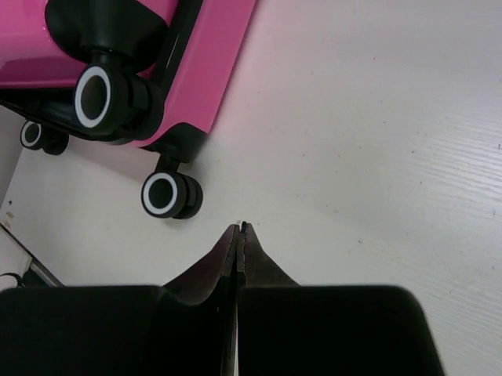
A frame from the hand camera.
forward gap from the gripper tips along the gripper's pointing direction to the black wheel at pixel 165,196 = 131 mm
left or right from the fingertips to the black wheel at pixel 165,196 = left
